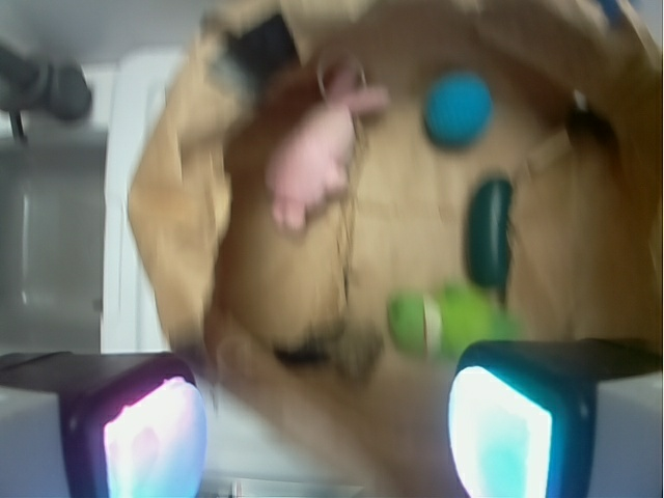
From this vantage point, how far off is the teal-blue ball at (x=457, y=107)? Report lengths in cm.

19.4 centimeters.

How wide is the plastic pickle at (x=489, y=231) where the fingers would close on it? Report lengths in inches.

1.0 inches.

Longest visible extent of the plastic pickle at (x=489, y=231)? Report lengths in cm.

6.9 centimeters.

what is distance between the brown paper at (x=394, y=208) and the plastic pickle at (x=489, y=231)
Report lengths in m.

0.060 meters.

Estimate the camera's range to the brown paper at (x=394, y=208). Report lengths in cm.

22.8 centimeters.

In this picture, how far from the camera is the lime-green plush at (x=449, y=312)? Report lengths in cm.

19.9 centimeters.

